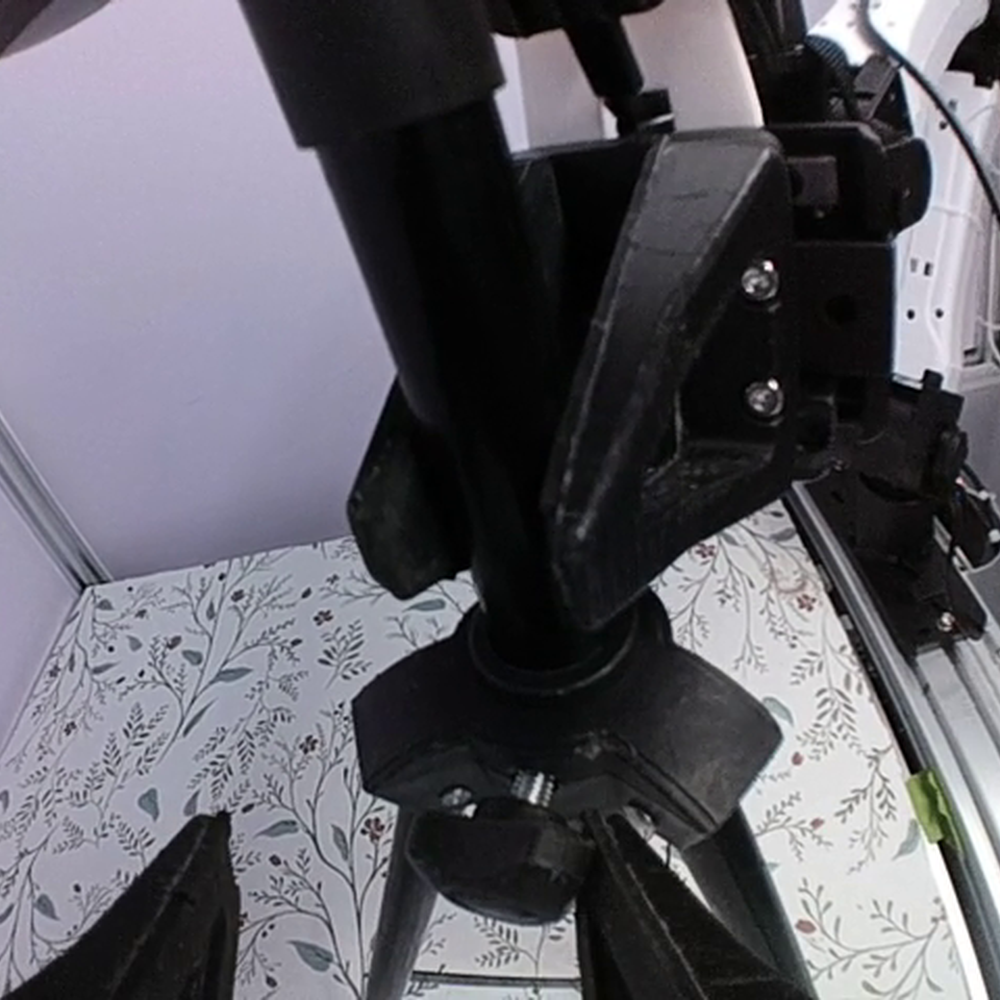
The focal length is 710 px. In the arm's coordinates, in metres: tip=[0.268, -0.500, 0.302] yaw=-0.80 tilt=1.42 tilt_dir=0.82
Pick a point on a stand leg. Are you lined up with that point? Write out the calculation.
Stand leg: pixel (407, 896)
Going straight down, the gripper lands at: (406, 849)
Error right in the picture ≈ -0.019 m
Error up in the picture ≈ 0.019 m (measured in the arm's xy plane; from this camera angle, the point appears below the landing spot)
Picture right, in the arm's axes = (cos(yaw), sin(yaw)) = (cos(-0.80), sin(-0.80)) = (0.697, -0.717)
Picture up, in the arm's axes = (-sin(yaw), cos(yaw)) = (0.717, 0.697)
Move = error right × picture right + error up × picture up = -0.019 × (0.697, -0.717) + 0.019 × (0.717, 0.697) = (0.000, 0.027) m
Target = tip + move = (0.268, -0.500) + (0.000, 0.027) = (0.268, -0.473) m
Length of the move = √(0.000² + 0.027²) = 0.027 m
Lined up (within 0.02 m)? 0.027 ≥ 0.02, so no
